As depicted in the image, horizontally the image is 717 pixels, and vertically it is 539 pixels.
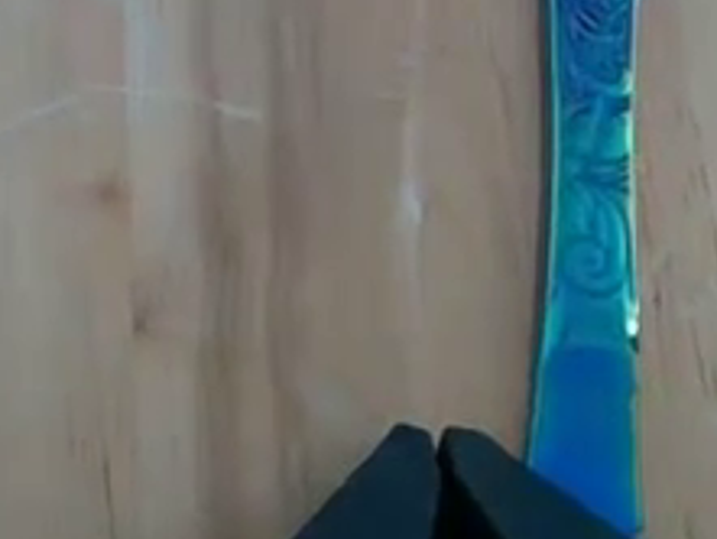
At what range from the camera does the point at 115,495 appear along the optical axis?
0.320 feet

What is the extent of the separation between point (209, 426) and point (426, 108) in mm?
40

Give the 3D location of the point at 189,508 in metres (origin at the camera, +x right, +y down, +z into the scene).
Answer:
(-0.016, 0.023, 0.098)

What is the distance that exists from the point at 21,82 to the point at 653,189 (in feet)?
0.218

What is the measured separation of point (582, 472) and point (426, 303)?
22mm

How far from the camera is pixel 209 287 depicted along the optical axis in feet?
0.340

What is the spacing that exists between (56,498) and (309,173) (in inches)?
1.58

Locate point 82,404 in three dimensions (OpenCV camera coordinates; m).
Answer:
(-0.026, 0.013, 0.099)

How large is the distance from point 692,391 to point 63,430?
0.204 ft

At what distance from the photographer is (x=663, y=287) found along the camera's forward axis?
0.109m

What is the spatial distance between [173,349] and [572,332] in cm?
4.0

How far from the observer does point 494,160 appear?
11.1cm

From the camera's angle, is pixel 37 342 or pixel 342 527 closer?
pixel 342 527

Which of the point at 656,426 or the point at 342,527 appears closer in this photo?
the point at 342,527

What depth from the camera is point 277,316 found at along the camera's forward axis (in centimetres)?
10.4

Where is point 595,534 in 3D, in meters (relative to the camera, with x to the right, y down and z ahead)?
(0.018, 0.020, 0.078)

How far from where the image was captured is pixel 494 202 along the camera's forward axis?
0.110 metres

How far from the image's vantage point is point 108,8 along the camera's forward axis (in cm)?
10.9

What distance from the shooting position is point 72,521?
3.80 inches

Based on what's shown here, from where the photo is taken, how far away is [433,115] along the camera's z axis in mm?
111
